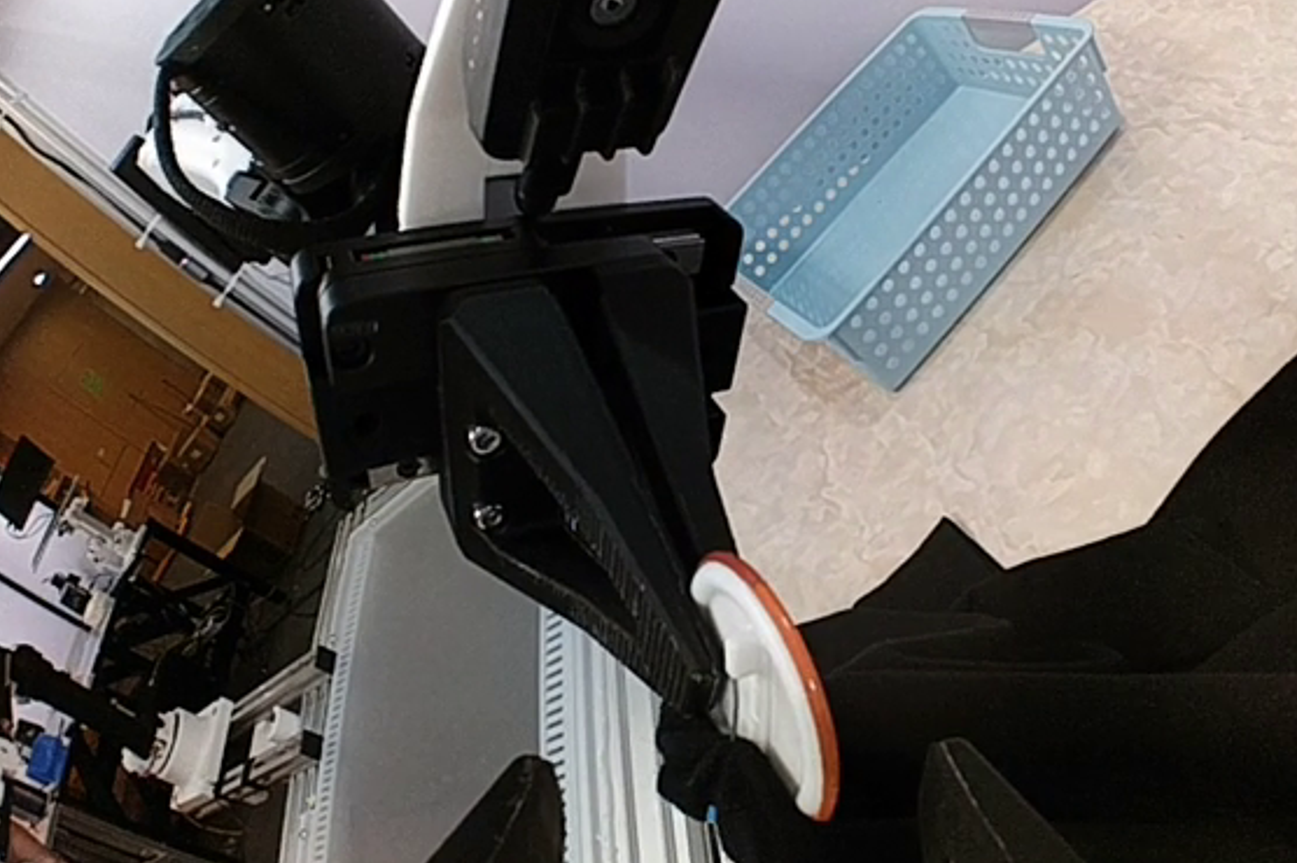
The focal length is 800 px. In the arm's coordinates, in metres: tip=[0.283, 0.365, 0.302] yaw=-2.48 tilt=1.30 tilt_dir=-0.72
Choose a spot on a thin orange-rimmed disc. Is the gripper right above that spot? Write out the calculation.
Thin orange-rimmed disc: at (777, 616)
Going straight down, the gripper lands at: (762, 796)
Offset right in the picture ≈ 0.011 m
Offset up in the picture ≈ 0.019 m
Picture right, in the arm's axes = (cos(yaw), sin(yaw)) = (cos(-2.48), sin(-2.48)) = (-0.789, -0.614)
Picture up, in the arm's axes = (-sin(yaw), cos(yaw)) = (0.614, -0.789)
Move = offset right × picture right + offset up × picture up = 0.011 × (-0.789, -0.614) + 0.019 × (0.614, -0.789) = (0.003, -0.022) m
Target = tip + move = (0.283, 0.365) + (0.003, -0.022) = (0.286, 0.343) m
Distance to move = √(0.003² + (-0.022)²) = 0.022 m
Lined up (within 0.02 m)? 0.022 ≥ 0.02, so no
